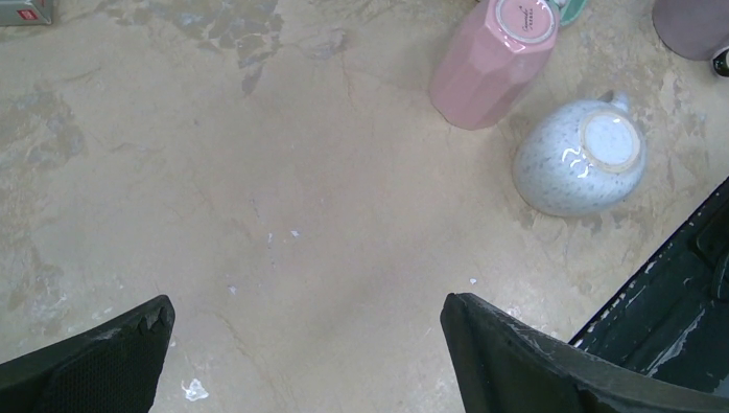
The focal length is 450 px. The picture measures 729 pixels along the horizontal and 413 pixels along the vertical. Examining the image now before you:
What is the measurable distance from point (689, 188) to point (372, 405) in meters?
0.38

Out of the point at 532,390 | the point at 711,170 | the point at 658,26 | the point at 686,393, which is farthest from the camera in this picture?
the point at 658,26

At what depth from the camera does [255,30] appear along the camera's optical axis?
439 millimetres

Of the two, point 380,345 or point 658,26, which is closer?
point 380,345

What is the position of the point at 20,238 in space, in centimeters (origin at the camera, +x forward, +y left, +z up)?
(35.3, 28.5, -2.6)

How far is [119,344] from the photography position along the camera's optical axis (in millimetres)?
107

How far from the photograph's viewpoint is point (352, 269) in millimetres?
391

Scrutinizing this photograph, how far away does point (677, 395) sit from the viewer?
0.07 meters

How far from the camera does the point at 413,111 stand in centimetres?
44.2

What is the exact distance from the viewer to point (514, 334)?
0.359ft

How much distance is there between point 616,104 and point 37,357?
1.406ft

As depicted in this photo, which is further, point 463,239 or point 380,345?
point 463,239

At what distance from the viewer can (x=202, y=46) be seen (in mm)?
426

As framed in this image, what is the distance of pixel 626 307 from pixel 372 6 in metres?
0.38

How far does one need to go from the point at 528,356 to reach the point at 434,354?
30.3 centimetres

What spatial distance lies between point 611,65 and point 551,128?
0.599ft

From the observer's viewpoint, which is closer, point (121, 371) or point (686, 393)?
point (686, 393)

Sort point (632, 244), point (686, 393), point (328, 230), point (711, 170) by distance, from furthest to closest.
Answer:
point (711, 170) → point (632, 244) → point (328, 230) → point (686, 393)

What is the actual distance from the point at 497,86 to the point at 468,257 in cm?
14.9

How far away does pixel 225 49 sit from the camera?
42.9 centimetres

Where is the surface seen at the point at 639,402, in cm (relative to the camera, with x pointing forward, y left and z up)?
(6.6, -4.0, -2.8)

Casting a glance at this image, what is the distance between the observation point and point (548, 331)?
405 millimetres

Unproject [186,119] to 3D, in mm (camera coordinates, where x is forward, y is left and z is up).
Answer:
(404, 162, 79)
